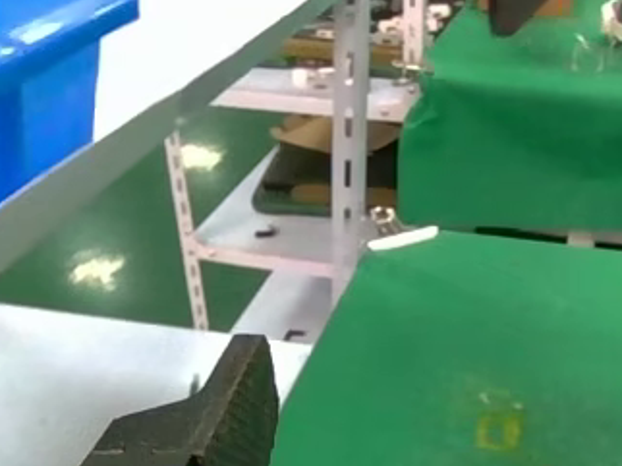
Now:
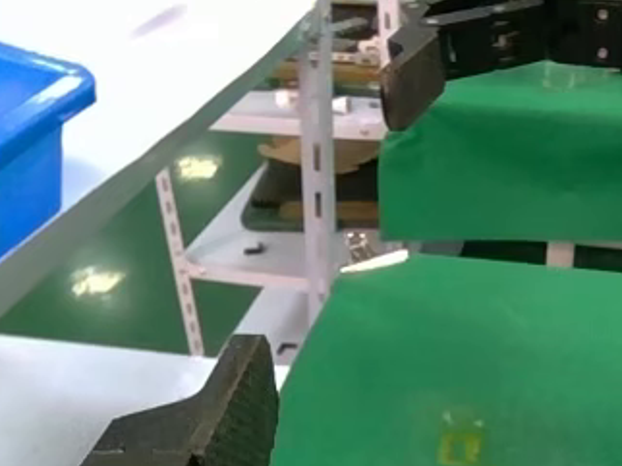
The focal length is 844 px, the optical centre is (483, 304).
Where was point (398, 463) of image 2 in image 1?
[434, 444]
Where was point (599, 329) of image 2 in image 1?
out of view
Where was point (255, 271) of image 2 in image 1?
[266, 254]
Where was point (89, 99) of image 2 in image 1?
[131, 14]
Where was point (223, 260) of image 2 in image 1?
[232, 242]
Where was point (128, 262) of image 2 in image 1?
[132, 245]
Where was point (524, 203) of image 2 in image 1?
[549, 187]
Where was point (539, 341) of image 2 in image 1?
[578, 323]
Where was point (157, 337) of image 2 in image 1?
[164, 321]
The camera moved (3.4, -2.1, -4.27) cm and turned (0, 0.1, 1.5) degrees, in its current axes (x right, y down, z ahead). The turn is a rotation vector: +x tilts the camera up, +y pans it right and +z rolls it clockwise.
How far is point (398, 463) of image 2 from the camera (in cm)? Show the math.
In image 1: (434, 444)
Lens distortion: small
Without the rotation = (434, 444) rotated by (0, -0.1, -1.5) degrees = (436, 445)
Shift in x = 436 - 398 = 38 px
Pixels from centre = 436 - 483 = -47 px
Depth = (focal length · move right - pixels from centre · move ahead) / shift = (844 · 3.4 - (-47) · (-4.27)) / 38 = (2869.6 - 200.69) / 38 = 2668.91 / 38 = 70.2 cm
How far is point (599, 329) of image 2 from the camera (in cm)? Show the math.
In image 1: out of view, so can't triangulate
Estimated depth ≈ 86.9 cm
